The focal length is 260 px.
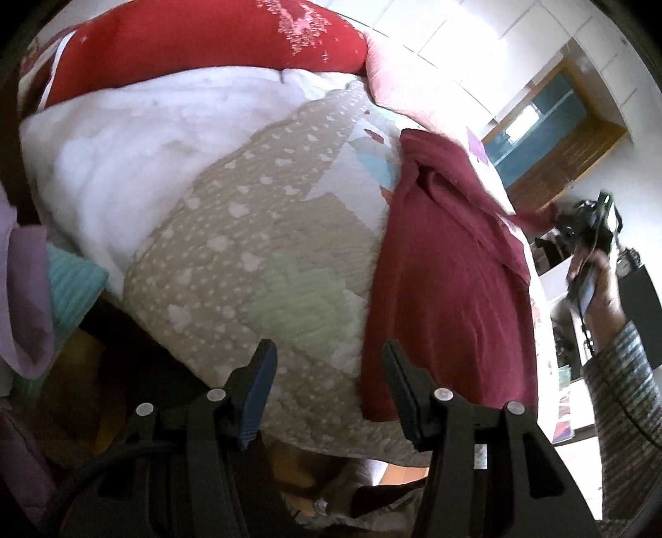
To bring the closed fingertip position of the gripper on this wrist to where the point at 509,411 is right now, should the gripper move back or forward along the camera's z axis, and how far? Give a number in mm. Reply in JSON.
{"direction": "back", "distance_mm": 70}

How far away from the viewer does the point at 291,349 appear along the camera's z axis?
0.17 m

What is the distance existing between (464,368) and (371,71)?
29.56 inches

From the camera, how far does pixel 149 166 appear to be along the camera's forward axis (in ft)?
0.53

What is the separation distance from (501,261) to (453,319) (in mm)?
237

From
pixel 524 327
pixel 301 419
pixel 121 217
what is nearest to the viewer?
pixel 121 217

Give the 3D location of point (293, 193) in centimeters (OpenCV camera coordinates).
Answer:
(-3.5, -8.1, 23.0)

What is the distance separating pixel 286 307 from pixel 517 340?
356 millimetres

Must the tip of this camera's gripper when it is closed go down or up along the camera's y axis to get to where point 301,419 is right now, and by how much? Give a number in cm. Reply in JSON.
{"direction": "down", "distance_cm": 8.2}

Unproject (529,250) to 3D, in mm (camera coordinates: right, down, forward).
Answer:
(603, -85, 590)

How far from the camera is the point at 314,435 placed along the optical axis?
0.20 meters

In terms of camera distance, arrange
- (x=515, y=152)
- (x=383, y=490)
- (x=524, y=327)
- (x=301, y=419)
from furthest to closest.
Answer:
(x=515, y=152) > (x=383, y=490) > (x=524, y=327) > (x=301, y=419)

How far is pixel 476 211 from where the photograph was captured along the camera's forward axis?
40.4cm

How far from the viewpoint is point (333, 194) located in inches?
10.23

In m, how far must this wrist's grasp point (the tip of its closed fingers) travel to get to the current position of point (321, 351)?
0.05

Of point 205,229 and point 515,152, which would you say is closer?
point 205,229

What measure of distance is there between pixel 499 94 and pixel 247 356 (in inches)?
97.93

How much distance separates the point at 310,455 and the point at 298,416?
0.49 metres

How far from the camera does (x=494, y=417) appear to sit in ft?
0.21

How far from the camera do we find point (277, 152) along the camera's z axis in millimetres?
250

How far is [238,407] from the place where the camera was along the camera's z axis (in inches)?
2.77

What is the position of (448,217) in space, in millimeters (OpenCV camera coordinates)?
(182, -93, 351)

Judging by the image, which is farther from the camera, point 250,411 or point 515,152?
point 515,152

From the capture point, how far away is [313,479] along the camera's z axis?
0.50 metres

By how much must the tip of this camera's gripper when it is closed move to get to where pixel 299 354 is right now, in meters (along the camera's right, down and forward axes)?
(-0.021, 0.018, 0.043)

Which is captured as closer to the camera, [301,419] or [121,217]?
[121,217]

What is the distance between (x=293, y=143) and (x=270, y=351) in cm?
25.8
